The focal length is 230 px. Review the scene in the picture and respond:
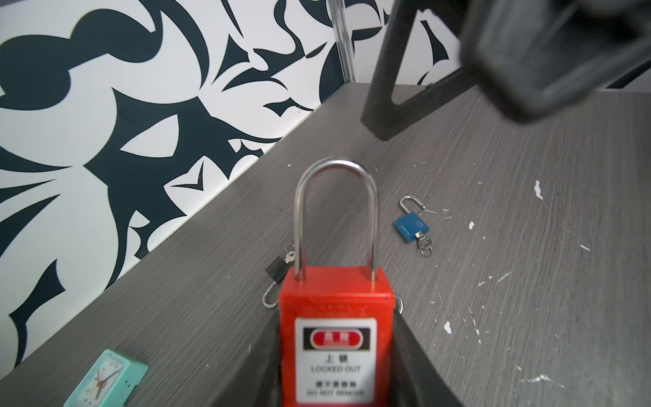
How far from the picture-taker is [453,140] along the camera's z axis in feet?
1.466

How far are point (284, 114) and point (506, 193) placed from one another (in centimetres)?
57.3

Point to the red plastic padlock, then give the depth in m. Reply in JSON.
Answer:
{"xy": [336, 307], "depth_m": 0.075}

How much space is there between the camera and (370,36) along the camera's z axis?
0.702m

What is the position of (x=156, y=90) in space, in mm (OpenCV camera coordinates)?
(-349, -190, 445)

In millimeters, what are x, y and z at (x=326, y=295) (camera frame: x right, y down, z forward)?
(-3, 31, 76)

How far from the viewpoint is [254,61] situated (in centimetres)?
57.5

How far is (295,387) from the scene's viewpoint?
0.258 feet

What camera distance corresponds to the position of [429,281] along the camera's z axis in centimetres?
28.8

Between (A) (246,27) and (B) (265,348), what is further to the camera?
(A) (246,27)

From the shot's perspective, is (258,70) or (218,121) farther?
(258,70)

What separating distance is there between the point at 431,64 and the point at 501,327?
24.76 inches

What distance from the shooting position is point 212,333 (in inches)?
12.49

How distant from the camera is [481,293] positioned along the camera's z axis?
264mm

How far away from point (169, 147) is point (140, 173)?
0.071 m

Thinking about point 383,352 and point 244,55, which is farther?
point 244,55

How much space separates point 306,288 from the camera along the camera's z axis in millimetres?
79

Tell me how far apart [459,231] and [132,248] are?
2.057 ft
